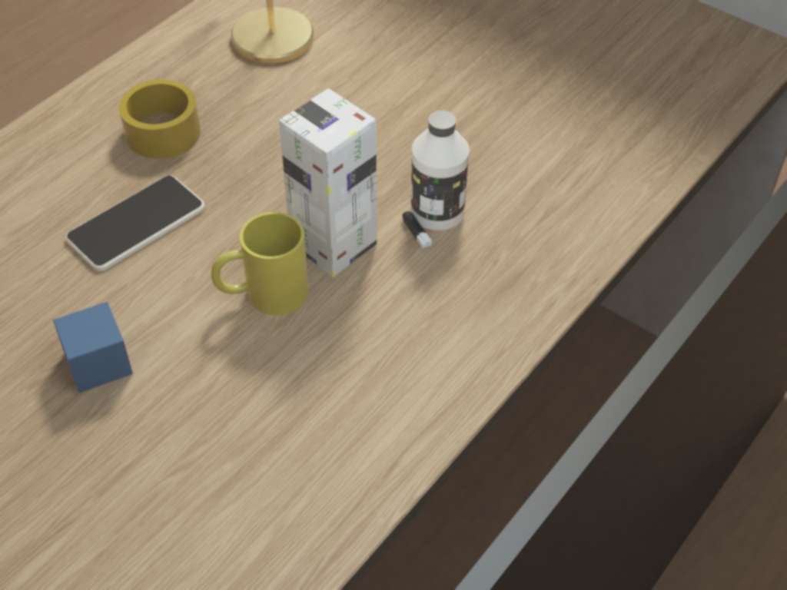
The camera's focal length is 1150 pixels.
### Depth reading at the bottle at [439, 174]?
[A] 1.28 m [B] 0.45 m [C] 0.76 m [D] 2.15 m
A

### Depth reading at the cube at [93, 346]?
[A] 2.15 m [B] 1.16 m [C] 0.34 m [D] 0.62 m
B

### Depth reading at the mug at [269, 274]?
[A] 0.81 m [B] 1.21 m [C] 0.55 m [D] 1.80 m
B

### Depth reading at the plug at [416, 229]?
[A] 1.33 m [B] 2.15 m
A

### Depth reading at the surface at [380, 126]?
[A] 1.46 m [B] 6.99 m [C] 3.20 m
A

